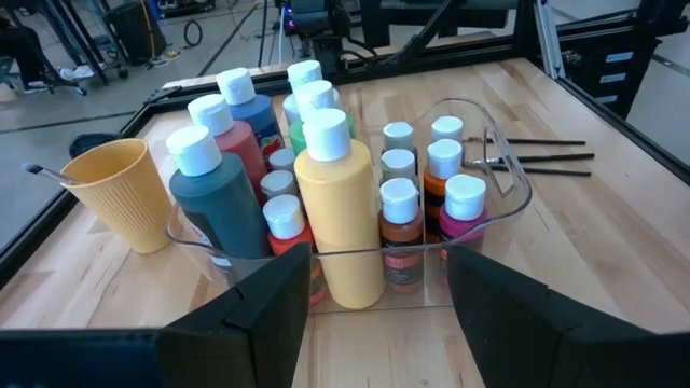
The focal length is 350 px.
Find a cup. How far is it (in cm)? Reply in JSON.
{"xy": [123, 193], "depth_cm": 33.2}
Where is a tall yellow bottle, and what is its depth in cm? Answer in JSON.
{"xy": [334, 170], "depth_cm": 20.6}
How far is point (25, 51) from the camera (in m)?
3.25
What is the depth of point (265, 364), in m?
0.07
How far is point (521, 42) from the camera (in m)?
0.64
